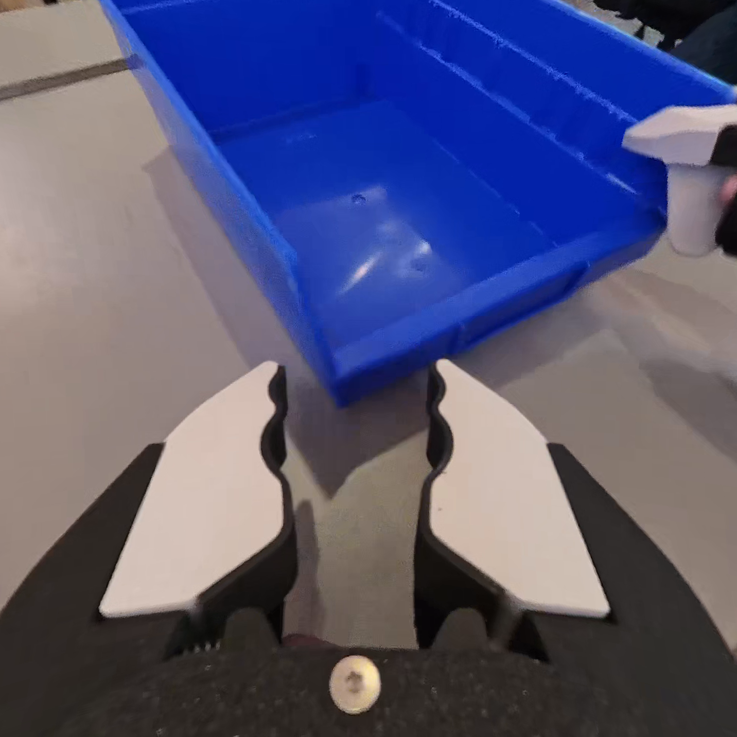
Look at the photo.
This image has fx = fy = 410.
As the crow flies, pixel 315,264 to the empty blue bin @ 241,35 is 6.9 inches.
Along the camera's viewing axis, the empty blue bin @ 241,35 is 11.8 inches out.
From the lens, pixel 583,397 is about 8.7 inches away.
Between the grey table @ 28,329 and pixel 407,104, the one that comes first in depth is the grey table @ 28,329.
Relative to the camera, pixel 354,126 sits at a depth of 13.9 inches.
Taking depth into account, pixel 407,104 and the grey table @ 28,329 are 12.6 inches apart.
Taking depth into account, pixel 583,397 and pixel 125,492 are 8.5 inches apart.
